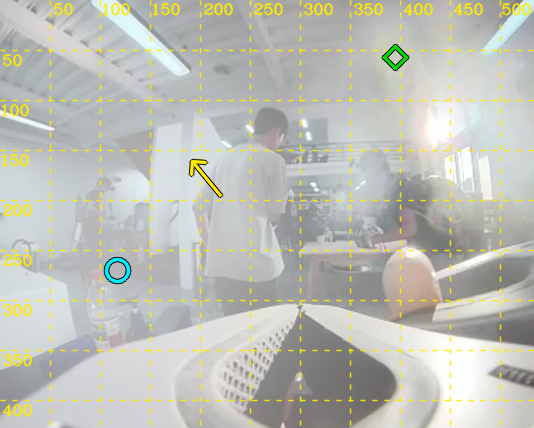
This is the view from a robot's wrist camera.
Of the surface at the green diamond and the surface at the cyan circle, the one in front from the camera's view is the surface at the green diamond.
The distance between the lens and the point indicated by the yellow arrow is 3.4 meters.
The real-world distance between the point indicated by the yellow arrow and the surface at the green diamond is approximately 3.3 meters.
